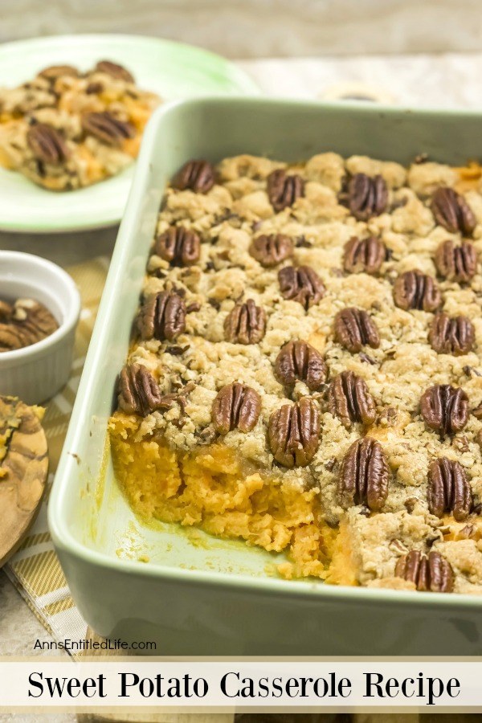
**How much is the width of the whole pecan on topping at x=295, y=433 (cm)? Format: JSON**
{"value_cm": 1.9}

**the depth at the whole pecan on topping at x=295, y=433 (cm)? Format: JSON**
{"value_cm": 49.2}

